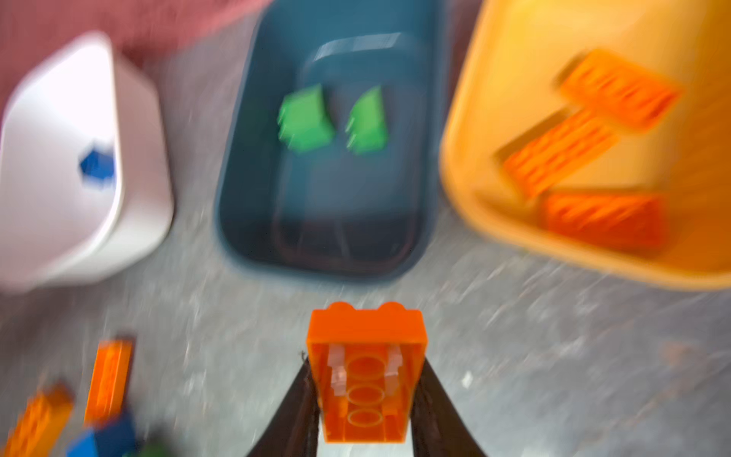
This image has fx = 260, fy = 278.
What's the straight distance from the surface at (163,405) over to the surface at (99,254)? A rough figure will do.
15 cm.
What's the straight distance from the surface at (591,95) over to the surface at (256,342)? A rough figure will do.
33 cm.
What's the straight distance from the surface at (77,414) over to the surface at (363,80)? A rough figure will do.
44 cm.
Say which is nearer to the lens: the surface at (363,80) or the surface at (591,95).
The surface at (591,95).
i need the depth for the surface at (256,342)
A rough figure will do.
23 cm.
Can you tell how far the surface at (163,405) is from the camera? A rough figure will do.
24 cm.
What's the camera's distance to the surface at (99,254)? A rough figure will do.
24 cm.
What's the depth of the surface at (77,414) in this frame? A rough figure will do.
26 cm.
